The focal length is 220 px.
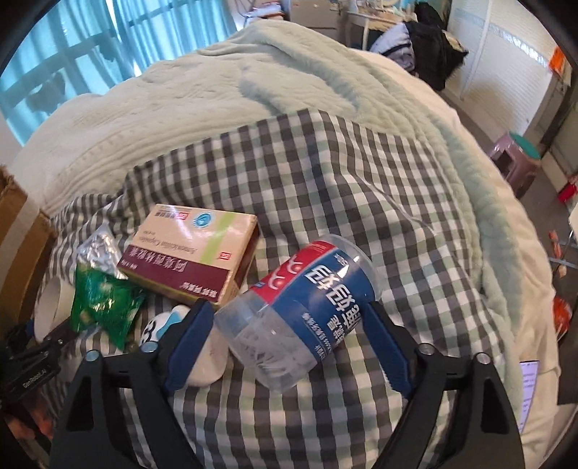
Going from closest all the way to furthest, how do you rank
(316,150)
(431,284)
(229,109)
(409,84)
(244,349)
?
(244,349)
(431,284)
(316,150)
(229,109)
(409,84)

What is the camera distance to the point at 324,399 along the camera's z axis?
0.365 feet

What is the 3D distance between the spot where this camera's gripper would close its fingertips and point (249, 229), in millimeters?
60

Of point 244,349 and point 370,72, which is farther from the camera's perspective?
point 370,72

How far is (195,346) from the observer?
3.33 inches

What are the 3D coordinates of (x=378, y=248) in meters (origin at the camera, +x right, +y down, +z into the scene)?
(0.063, 0.003, 0.147)

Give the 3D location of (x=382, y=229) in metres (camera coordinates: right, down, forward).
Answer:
(0.065, -0.010, 0.144)

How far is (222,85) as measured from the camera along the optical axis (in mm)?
280

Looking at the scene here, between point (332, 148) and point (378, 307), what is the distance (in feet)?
0.393

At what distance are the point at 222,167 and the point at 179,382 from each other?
0.561 ft

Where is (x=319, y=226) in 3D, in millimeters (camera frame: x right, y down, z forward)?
(24, -13, 168)

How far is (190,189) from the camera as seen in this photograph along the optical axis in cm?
19.4

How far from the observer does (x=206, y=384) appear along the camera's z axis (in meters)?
0.117

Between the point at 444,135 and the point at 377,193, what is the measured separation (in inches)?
7.21

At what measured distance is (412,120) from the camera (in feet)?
0.738

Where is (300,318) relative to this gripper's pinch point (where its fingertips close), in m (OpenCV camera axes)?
(0.004, -0.003, -0.034)

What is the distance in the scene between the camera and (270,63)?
0.928 feet

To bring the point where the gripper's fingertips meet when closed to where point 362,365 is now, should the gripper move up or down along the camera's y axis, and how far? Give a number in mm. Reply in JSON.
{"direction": "down", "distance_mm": 42}

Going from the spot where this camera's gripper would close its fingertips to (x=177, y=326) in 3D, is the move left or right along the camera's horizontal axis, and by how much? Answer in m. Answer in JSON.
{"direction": "left", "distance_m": 0.049}

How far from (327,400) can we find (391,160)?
203 mm

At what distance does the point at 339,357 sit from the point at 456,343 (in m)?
0.086

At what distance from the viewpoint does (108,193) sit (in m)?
0.204

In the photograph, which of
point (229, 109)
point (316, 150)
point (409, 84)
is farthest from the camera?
point (409, 84)

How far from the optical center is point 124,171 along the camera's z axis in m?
0.206

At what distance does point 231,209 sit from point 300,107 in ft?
0.411

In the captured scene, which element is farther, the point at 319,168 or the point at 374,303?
the point at 319,168

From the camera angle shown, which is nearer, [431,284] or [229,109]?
[431,284]
